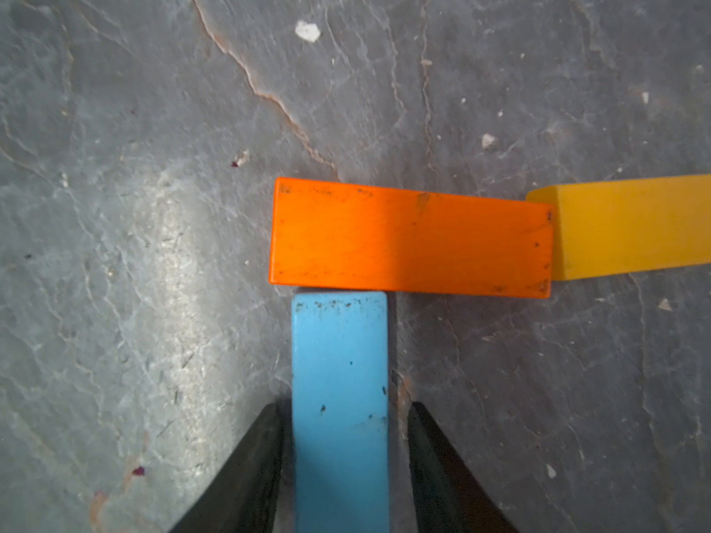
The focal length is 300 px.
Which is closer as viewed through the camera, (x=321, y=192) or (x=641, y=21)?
(x=321, y=192)

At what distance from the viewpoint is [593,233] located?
0.102m

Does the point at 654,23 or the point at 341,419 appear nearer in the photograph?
the point at 341,419

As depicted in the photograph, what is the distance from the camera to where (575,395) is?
0.391ft

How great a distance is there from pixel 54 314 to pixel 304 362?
0.258 ft

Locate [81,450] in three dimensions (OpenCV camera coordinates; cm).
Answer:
(-8.6, 5.3, 9.1)

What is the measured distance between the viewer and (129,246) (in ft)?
0.301

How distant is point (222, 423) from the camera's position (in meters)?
0.098

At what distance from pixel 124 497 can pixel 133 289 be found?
6.2 centimetres

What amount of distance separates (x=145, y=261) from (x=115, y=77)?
5.5 centimetres

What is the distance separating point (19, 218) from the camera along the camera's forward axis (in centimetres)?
8.7

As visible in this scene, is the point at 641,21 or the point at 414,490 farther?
the point at 641,21

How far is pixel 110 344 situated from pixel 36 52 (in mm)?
87

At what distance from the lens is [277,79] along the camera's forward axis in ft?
0.320

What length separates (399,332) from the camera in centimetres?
10.7

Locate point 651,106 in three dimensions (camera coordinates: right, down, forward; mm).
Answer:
(118, -60, 121)

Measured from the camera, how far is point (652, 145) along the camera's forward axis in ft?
0.399
